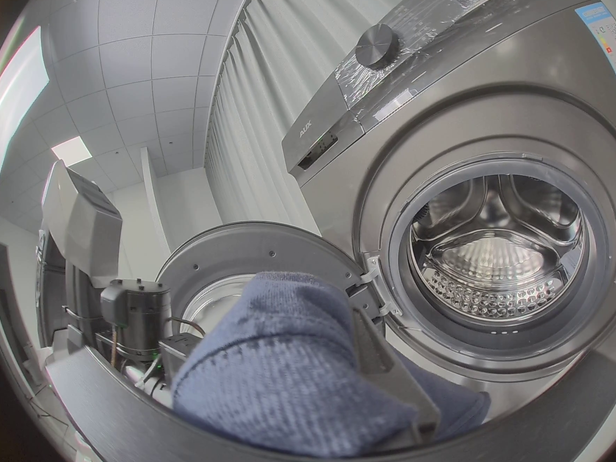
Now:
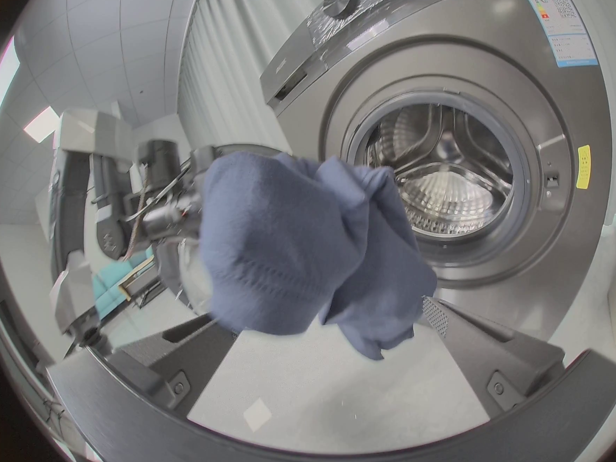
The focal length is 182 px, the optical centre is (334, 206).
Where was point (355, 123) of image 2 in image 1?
[402, 200]
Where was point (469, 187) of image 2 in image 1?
[520, 252]
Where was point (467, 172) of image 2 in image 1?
[515, 235]
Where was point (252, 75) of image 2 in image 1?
[275, 138]
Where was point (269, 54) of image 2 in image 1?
[291, 114]
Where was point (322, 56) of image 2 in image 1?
[357, 116]
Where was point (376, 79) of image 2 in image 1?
[429, 144]
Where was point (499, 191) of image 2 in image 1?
[549, 249]
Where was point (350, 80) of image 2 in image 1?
[394, 147]
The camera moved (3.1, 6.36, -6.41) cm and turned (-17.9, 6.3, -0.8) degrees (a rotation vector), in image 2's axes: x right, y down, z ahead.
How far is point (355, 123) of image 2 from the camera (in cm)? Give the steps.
Same point in image 1: (402, 200)
Lens distortion: small
Without the rotation = (402, 200) rotated by (17.9, -6.3, 0.8) degrees = (384, 143)
Parallax in x = 384 - 355 = 29 px
Pixels from centre = 384 - 334 = 50 px
Depth = (focal length * move right - pixels from centre * move ahead) / parallax = (182 * 3.1 - 50 * (-6.41)) / 29 = (564.2 - (-320.5)) / 29 = 884.7 / 29 = 30.5 cm
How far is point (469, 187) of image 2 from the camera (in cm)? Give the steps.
Same point in image 1: (520, 252)
Lens distortion: too large to triangulate
Depth by eye ~ 47.7 cm
